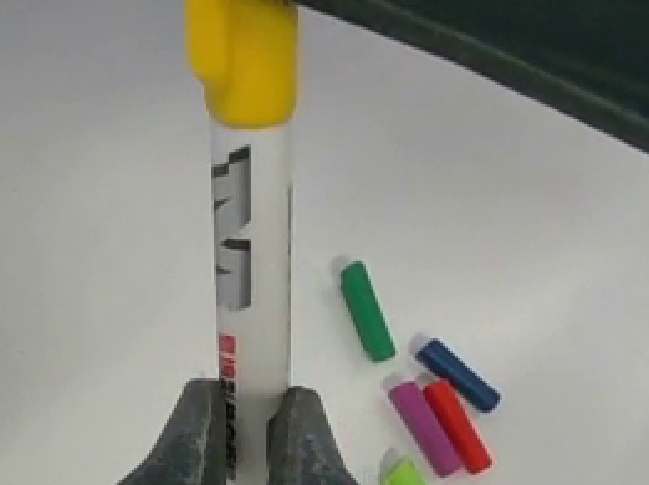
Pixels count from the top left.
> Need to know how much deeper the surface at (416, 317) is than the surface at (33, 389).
The gap is 0.099 m.
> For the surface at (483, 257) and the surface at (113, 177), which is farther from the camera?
The surface at (483, 257), by depth.
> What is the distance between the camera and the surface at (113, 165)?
It's 0.382 m away.
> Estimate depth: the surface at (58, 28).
Somewhere near 0.398 m.
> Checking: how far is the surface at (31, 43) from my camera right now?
Somewhere near 0.388 m.
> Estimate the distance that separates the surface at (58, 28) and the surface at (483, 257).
Looks like 0.216 m.
